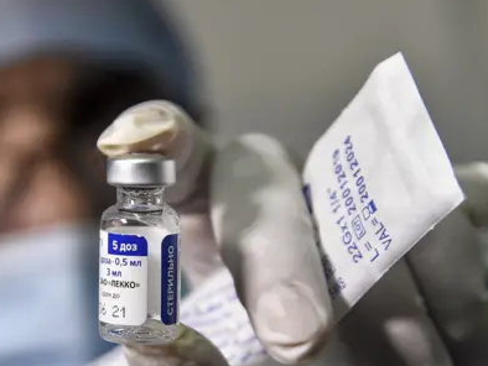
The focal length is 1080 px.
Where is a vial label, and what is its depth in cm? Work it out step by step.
Position in the image: (123, 278)
Edge pixels: (123, 234), (124, 324)
Span in the image = √((124 − 123)² + (324 − 234)²) = 90 px
Actual span ≈ 1.8 cm
Distance from the camera = focal length × actual span ÷ span in the image = 1080 × 1.8 ÷ 90 = 21.6 cm
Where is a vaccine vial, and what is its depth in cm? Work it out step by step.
Position in the image: (139, 254)
Edge pixels: (139, 343), (141, 155)
Span in the image = √((141 − 139)² + (343 − 155)²) = 188 px
Actual span ≈ 3.9 cm
Distance from the camera = focal length × actual span ÷ span in the image = 1080 × 3.9 ÷ 188 = 22.4 cm
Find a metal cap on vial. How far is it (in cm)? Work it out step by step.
Position in the image: (141, 171)
Edge pixels: (108, 171), (175, 171)
Span in the image = 175 − 108 = 67 px
Actual span ≈ 1.4 cm
Distance from the camera = focal length × actual span ÷ span in the image = 1080 × 1.4 ÷ 67 = 22.6 cm
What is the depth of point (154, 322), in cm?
22.4
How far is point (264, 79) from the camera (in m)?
0.364
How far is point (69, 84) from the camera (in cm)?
38.4
